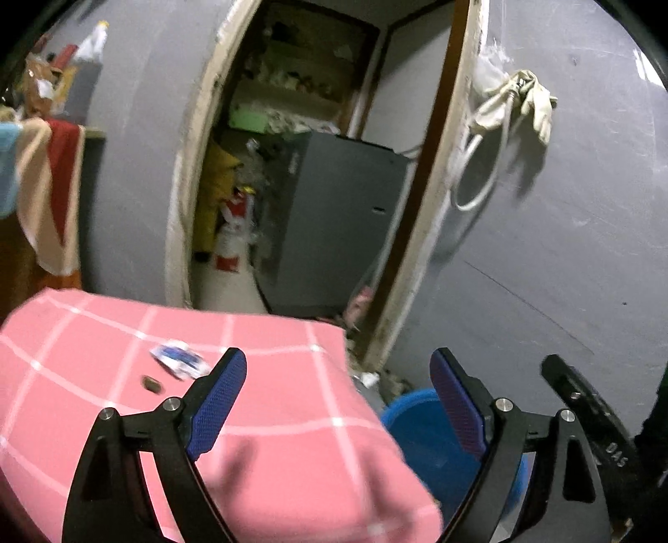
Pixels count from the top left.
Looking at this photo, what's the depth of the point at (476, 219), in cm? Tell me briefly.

Somewhere near 72.6 cm.

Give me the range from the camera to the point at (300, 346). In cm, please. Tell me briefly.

Maybe 29.2 cm.

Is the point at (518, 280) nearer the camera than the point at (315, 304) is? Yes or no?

Yes.

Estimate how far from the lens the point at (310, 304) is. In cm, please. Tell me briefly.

It's about 119.7 cm away.

